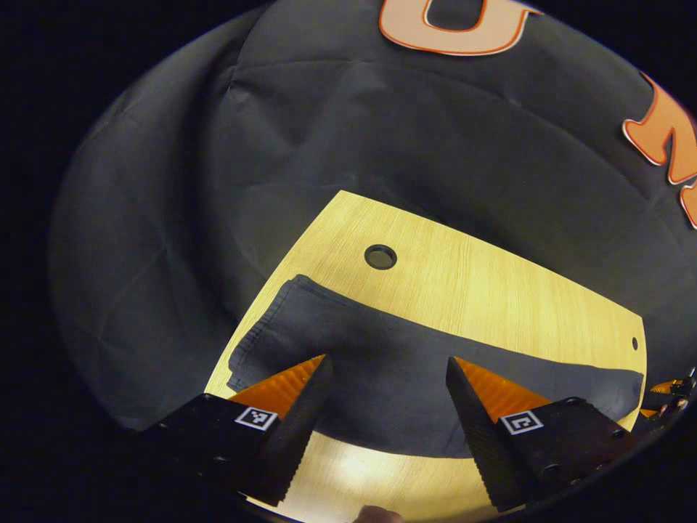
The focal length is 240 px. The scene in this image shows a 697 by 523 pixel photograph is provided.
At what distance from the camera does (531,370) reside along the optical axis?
7.78 inches

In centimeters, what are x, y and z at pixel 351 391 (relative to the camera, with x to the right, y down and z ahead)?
(-0.3, 13.9, 18.9)

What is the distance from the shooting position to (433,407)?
17.8 centimetres

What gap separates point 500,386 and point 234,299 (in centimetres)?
77.5

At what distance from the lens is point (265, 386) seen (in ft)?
0.313

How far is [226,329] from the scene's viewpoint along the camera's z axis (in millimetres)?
744

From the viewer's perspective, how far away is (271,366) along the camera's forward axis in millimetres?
195

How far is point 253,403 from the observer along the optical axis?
0.078 meters

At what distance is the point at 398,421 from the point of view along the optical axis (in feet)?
0.551

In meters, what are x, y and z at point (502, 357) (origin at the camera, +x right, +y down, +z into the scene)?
(0.182, 0.136, 0.214)

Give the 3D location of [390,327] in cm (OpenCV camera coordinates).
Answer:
(4.4, 8.2, 23.9)

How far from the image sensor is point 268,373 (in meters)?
0.190

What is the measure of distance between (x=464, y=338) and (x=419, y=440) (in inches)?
5.68

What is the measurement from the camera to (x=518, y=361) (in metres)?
0.209
